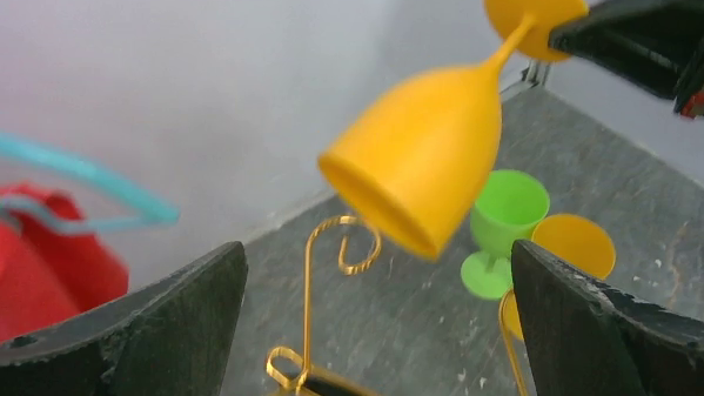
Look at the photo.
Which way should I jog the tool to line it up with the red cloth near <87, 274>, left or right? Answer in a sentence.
I'd say left.
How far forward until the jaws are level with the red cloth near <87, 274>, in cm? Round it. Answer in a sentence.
That'd be 6cm.
